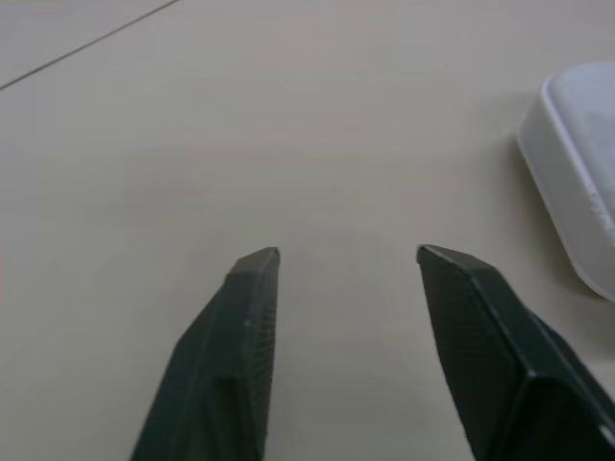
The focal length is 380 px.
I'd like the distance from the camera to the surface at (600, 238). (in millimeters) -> 115 millimeters
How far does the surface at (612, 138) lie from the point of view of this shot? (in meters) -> 0.125 meters
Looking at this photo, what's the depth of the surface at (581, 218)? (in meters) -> 0.122 meters
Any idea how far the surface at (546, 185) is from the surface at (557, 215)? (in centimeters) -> 1.3 centimeters
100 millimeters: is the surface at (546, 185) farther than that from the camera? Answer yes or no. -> yes
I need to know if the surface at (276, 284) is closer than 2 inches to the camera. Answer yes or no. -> no
